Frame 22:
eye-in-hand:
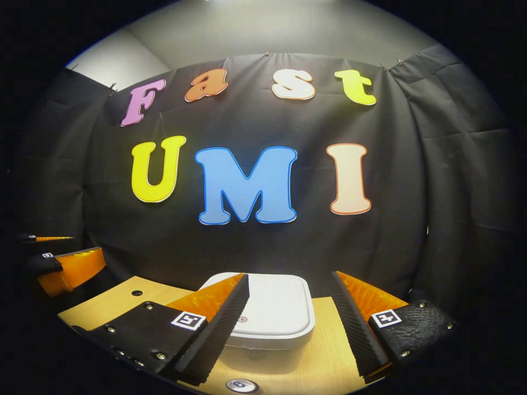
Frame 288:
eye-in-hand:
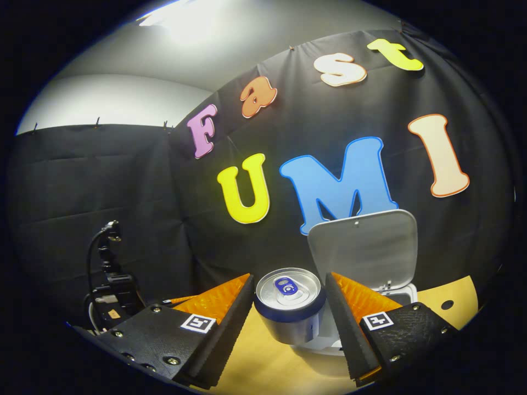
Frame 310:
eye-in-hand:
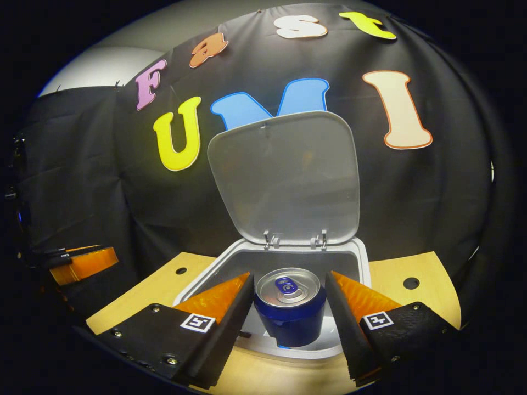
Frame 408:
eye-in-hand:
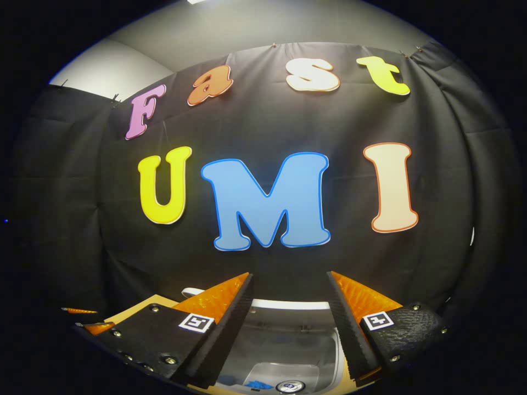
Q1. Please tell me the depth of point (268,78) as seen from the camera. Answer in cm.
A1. 47.3 cm

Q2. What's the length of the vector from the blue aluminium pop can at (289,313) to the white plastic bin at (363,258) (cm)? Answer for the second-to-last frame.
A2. 12.5 cm

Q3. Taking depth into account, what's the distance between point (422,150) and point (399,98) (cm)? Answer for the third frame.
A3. 18.3 cm

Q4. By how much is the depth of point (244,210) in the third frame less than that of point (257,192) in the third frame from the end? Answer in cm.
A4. 40.1 cm

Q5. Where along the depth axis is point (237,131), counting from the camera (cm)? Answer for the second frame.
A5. 70.8 cm

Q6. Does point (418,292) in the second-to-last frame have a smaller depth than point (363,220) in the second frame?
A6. No

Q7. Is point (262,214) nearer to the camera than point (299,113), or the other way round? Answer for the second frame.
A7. Point (299,113)

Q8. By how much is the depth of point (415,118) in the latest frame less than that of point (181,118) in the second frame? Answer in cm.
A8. 111.3 cm

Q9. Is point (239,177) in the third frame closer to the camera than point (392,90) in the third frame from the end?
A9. Yes

